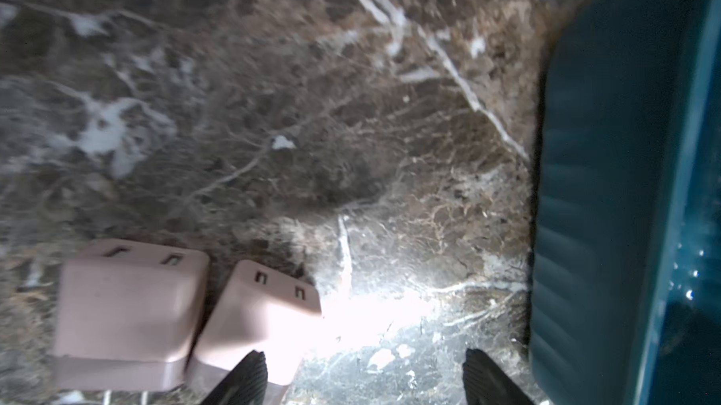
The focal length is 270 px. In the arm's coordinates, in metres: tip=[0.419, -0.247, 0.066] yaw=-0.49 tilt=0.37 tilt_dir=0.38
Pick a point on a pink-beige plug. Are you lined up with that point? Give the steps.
Pink-beige plug: at (265, 317)
Where the gripper would land: (342, 299)
Gap right in the picture ≈ -0.034 m
Gap up in the picture ≈ 0.011 m, ignoring height (the point only appears below the landing spot because of the viewpoint)
Picture right, in the arm's axes = (cos(yaw), sin(yaw)) = (cos(-0.49), sin(-0.49)) = (0.882, -0.471)
Picture up, in the arm's axes = (-sin(yaw), cos(yaw)) = (0.471, 0.882)
Move = gap right × picture right + gap up × picture up = -0.034 × (0.882, -0.471) + 0.011 × (0.471, 0.882) = (-0.025, 0.026) m
Goal = tip + move = (0.419, -0.247) + (-0.025, 0.026) = (0.394, -0.221) m
Distance to move = √((-0.025)² + 0.026²) = 0.036 m
Lined up (within 0.02 m)? 0.036 ≥ 0.02, so no
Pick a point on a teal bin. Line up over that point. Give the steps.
Teal bin: at (639, 342)
Where the gripper would land: (342, 299)
Gap right in the picture ≈ 0.096 m
Gap up in the picture ≈ 0.007 m, ignoring height (the point only appears below the landing spot because of the viewpoint)
Picture right, in the arm's axes = (cos(yaw), sin(yaw)) = (cos(-0.49), sin(-0.49)) = (0.882, -0.471)
Picture up, in the arm's axes = (-sin(yaw), cos(yaw)) = (0.471, 0.882)
Move = gap right × picture right + gap up × picture up = 0.096 × (0.882, -0.471) + 0.007 × (0.471, 0.882) = (0.088, -0.039) m
Goal = tip + move = (0.419, -0.247) + (0.088, -0.039) = (0.507, -0.286) m
Distance to move = √(0.088² + (-0.039)²) = 0.096 m
Lined up to begin with (within 0.02 m)? 0.096 ≥ 0.02, so no
